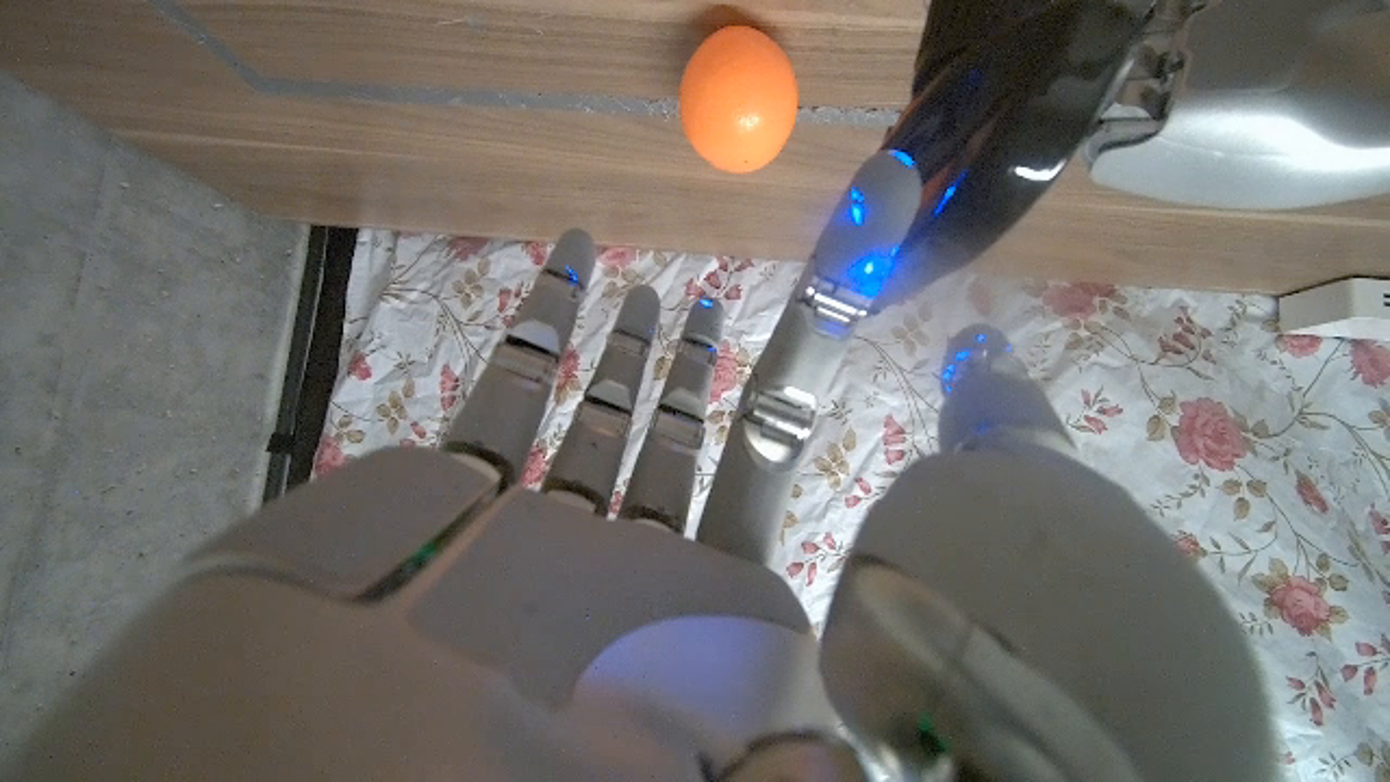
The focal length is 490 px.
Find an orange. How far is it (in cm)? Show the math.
Location: (739, 96)
Opposite edges: (680, 99), (795, 99)
Span in the image = 795 - 680 = 115 px
Physical span: about 6.9 cm
Distance from the camera = focal length * physical span / span in the image = 490 * 6.9 / 115 = 29.4 cm
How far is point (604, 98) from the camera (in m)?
0.369
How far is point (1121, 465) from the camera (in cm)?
53.9
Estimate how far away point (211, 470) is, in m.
0.593
